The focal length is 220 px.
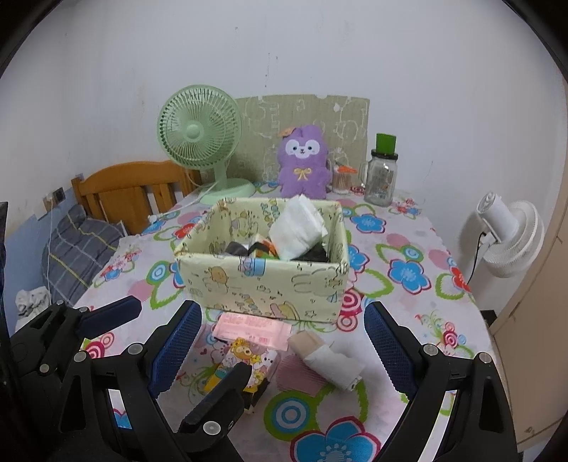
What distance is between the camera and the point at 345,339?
9.44 inches

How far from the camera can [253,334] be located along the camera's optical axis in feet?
0.790

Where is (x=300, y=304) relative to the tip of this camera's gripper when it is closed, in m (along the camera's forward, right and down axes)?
(0.110, 0.019, 0.033)

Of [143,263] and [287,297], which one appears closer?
[287,297]

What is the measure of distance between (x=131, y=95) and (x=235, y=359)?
0.968 m

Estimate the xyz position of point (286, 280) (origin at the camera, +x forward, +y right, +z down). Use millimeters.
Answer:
(220, 4, 38)

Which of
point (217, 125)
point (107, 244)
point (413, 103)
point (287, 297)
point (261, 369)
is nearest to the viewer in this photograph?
point (261, 369)

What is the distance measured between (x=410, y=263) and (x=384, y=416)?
266 millimetres

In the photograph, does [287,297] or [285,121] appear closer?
[287,297]

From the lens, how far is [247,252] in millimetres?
320

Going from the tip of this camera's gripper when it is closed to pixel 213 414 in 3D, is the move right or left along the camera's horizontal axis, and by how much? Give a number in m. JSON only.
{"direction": "left", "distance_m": 0.030}

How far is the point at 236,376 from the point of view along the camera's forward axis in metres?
0.092

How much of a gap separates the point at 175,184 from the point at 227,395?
0.835m

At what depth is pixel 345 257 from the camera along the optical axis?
0.705 ft

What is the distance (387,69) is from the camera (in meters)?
0.424

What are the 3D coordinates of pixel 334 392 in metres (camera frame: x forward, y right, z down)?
(0.185, 0.054, 0.155)

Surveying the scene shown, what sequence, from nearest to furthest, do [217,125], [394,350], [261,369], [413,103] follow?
[394,350], [261,369], [217,125], [413,103]

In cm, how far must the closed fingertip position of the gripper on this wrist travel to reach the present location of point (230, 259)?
10.5

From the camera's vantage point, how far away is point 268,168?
2.227 ft

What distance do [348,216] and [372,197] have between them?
0.106 metres

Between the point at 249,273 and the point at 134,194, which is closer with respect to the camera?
the point at 249,273

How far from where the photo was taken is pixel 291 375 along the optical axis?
20.6 centimetres

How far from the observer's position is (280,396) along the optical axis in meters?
0.185

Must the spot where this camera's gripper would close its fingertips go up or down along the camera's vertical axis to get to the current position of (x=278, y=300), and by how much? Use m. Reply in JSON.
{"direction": "down", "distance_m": 0.028}

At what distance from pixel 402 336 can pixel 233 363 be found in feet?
0.581

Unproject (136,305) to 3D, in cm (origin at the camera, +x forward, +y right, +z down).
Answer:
(13.6, -11.2, 4.8)

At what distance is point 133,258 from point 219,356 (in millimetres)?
300
